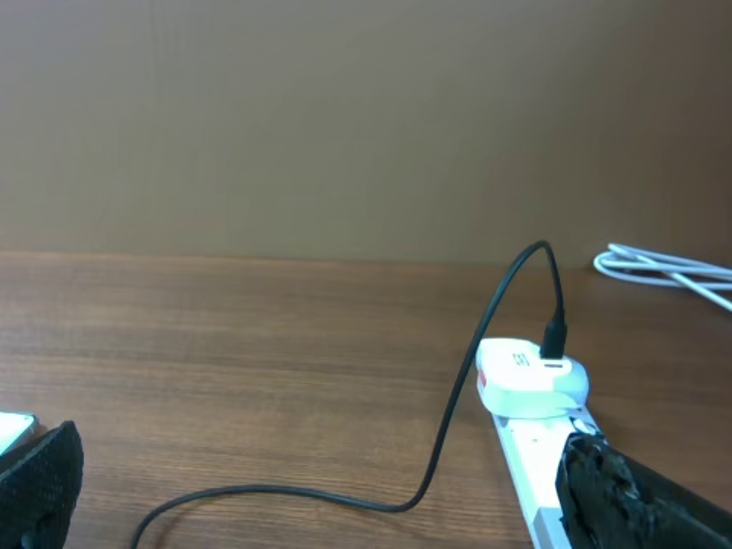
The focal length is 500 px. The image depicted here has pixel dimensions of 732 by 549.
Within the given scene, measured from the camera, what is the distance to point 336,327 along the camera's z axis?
19.46 inches

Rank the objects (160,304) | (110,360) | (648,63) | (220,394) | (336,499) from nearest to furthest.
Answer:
1. (336,499)
2. (220,394)
3. (110,360)
4. (160,304)
5. (648,63)

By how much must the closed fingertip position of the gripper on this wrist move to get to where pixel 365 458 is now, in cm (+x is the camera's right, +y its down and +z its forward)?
(0.8, 9.2, 24.7)

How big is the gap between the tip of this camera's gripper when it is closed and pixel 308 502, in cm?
23.7

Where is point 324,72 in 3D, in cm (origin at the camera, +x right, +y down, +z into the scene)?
(-4.7, -22.5, 54.6)

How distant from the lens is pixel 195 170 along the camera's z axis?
589mm

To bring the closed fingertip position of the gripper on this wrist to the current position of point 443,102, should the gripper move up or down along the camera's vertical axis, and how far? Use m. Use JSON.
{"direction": "up", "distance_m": 0.228}

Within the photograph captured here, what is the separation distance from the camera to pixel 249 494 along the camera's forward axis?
306 millimetres

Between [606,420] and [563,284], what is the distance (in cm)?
24.7

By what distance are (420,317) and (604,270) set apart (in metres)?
0.277

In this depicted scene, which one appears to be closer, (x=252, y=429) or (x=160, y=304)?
(x=252, y=429)

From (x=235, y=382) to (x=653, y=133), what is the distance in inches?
21.09

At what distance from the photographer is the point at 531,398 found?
13.45 inches

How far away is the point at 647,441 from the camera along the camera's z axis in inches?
14.83

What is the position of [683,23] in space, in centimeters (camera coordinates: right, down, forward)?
(32.9, -26.1, 54.0)

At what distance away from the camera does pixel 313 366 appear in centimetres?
43.3

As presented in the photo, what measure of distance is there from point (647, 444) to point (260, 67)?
0.505 meters

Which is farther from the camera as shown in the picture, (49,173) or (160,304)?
(49,173)

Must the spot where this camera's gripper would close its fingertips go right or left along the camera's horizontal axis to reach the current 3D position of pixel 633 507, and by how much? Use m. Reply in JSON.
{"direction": "right", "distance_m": 0.048}

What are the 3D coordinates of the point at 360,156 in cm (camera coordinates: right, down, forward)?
(-0.7, -14.0, 59.0)

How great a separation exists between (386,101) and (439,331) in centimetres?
26.5

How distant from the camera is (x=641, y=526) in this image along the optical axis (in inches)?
2.98

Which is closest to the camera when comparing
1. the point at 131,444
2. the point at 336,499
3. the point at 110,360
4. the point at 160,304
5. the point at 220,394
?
the point at 336,499

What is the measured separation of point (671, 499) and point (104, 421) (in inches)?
14.81

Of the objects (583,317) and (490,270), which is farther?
(490,270)

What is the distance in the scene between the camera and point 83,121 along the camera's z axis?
0.557 metres

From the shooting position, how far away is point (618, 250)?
0.643 m
